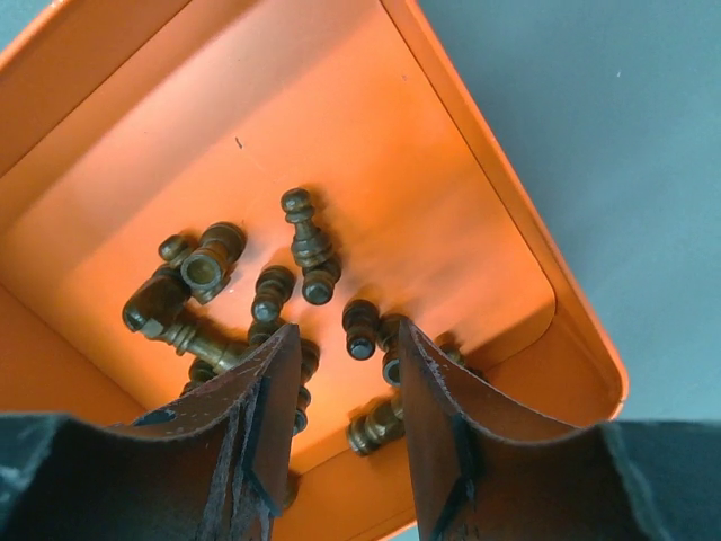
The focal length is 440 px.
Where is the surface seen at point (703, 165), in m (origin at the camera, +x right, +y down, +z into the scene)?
(0.133, -0.042, 0.170)

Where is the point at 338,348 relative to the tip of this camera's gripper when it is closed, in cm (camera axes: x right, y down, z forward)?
(-0.6, 1.3, 4.7)

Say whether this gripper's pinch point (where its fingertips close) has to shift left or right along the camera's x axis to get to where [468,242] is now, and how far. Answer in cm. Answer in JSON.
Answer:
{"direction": "right", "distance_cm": 4.7}

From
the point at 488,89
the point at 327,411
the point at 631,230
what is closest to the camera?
the point at 488,89

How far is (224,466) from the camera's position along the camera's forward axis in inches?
2.38

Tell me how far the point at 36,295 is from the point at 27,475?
187 millimetres

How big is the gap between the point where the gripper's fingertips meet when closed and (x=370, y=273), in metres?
0.039

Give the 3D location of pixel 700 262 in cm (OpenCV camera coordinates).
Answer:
(14.5, -0.5, 18.7)

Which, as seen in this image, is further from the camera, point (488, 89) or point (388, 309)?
point (388, 309)

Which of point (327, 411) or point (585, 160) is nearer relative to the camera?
point (585, 160)

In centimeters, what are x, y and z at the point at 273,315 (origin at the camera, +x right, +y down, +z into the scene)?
(-3.2, 1.5, 16.1)

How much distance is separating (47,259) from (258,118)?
10.4 centimetres

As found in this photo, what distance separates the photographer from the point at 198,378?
18.7 centimetres

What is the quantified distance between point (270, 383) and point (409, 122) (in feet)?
0.350

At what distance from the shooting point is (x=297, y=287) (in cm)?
18.3

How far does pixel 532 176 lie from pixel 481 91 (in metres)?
0.038

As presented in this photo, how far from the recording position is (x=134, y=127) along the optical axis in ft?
0.515

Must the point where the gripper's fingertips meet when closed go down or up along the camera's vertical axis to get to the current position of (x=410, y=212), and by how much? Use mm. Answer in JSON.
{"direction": "up", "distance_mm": 44}

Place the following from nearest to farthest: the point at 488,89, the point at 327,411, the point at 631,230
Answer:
the point at 488,89 → the point at 631,230 → the point at 327,411

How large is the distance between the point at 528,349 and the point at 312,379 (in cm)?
9.8

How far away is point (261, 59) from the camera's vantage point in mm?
149

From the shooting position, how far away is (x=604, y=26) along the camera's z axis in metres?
0.149

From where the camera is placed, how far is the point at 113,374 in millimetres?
199

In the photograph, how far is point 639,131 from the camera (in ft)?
0.538

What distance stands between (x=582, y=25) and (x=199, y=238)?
0.520ft

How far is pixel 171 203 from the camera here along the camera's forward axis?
0.553ft
